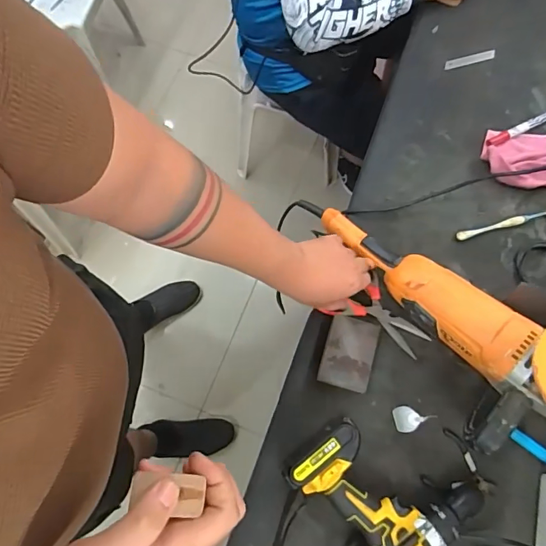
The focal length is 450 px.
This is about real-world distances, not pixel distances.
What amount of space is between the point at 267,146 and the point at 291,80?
0.568 metres

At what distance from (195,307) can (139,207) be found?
1.070 metres

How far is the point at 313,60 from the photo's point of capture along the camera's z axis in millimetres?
1026

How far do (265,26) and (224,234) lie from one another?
0.705 m

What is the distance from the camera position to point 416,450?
0.630 metres

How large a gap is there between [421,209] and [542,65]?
396mm

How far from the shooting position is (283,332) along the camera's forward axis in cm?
144.3

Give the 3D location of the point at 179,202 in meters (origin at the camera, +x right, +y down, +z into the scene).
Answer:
(-0.087, -0.066, 0.418)

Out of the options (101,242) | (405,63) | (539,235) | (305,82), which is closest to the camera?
(539,235)

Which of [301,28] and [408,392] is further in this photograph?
[301,28]

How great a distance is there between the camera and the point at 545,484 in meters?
0.604

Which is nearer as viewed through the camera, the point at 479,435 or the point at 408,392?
the point at 479,435

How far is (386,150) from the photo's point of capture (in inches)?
31.06

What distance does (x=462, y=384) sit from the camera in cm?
64.4

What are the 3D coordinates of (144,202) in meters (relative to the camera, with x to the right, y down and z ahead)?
(-0.114, -0.063, 0.399)

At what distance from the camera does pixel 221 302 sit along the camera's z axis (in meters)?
1.464

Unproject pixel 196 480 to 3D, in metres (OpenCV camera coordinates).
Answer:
(-0.053, 0.143, 0.309)

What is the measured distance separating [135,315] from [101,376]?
3.372 ft

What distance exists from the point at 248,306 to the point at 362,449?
2.892 feet

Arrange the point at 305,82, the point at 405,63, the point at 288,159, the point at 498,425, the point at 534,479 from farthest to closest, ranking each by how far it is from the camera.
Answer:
the point at 288,159
the point at 305,82
the point at 405,63
the point at 534,479
the point at 498,425

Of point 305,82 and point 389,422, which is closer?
point 389,422

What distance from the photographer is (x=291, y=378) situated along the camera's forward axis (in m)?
0.667

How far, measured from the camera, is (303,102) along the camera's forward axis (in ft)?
3.596
